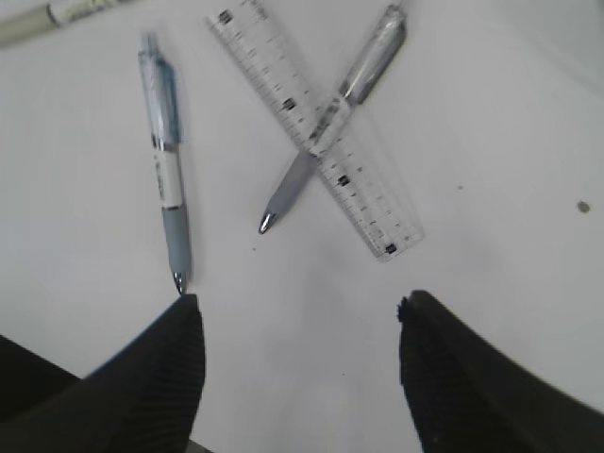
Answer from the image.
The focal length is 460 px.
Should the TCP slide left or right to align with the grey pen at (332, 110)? right
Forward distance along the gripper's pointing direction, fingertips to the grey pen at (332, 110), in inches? 5.5
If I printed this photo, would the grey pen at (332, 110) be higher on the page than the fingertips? yes
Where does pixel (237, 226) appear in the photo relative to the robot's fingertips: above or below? above
